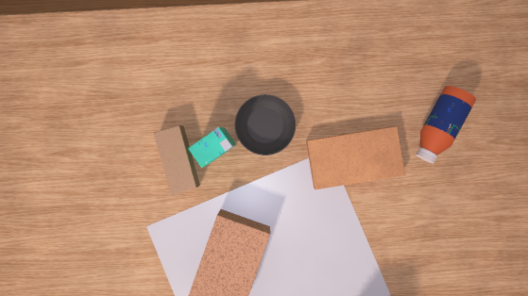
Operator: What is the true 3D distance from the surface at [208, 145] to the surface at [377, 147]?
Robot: 27.1 centimeters.
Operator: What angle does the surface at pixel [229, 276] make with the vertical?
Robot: 90°.
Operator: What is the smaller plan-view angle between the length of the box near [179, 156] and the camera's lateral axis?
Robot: 74°.
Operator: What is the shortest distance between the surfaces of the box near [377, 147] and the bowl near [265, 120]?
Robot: 2.3 centimeters.
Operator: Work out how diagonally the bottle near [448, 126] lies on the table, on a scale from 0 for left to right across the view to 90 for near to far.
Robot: 61°.
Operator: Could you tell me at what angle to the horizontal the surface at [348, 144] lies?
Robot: 0°.
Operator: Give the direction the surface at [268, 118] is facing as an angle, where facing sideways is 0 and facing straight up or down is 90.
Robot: 90°.
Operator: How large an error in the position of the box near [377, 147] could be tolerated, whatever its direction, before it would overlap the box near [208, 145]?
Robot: 11.5 centimeters.
